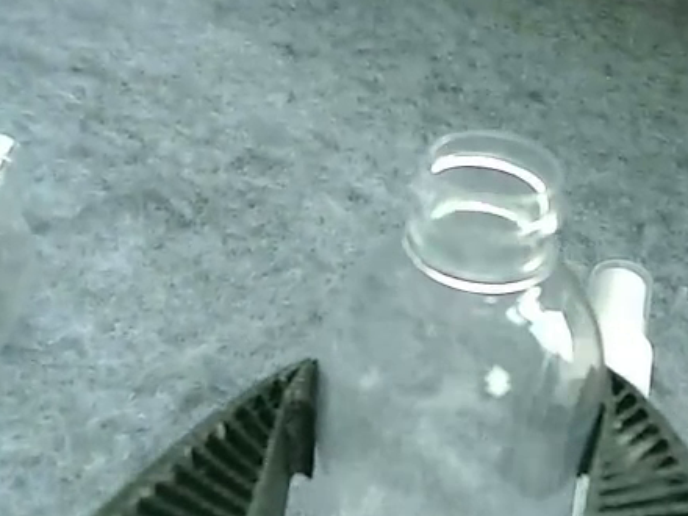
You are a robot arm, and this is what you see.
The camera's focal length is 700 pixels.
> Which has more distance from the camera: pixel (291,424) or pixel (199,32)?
Pixel (199,32)
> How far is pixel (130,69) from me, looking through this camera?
229 millimeters
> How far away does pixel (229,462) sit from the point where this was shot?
100 millimeters
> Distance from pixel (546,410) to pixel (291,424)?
40 millimeters
